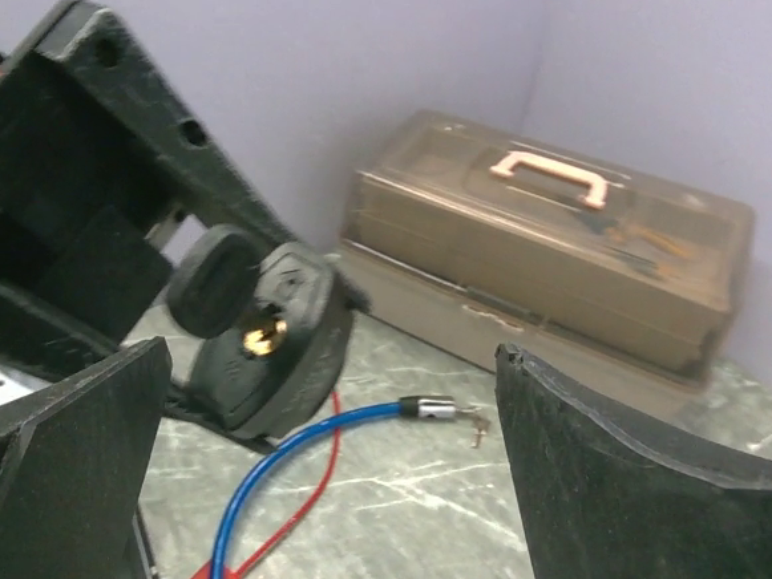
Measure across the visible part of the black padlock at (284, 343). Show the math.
Real size ≈ 5.4 cm
Edge pixels: (223, 427), (336, 273)
Size in pixels = √((336 − 223)² + (427 − 273)²) = 191 px
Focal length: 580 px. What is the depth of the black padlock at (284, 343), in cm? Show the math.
Depth = focal length × real size ÷ size in pixels = 580 × 5.4 ÷ 191 = 16.4 cm
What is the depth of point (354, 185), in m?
0.65
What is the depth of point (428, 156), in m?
0.66
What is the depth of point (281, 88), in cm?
69.1
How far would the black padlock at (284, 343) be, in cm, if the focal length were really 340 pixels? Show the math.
Depth = focal length × real size ÷ size in pixels = 340 × 5.4 ÷ 191 = 9.6 cm
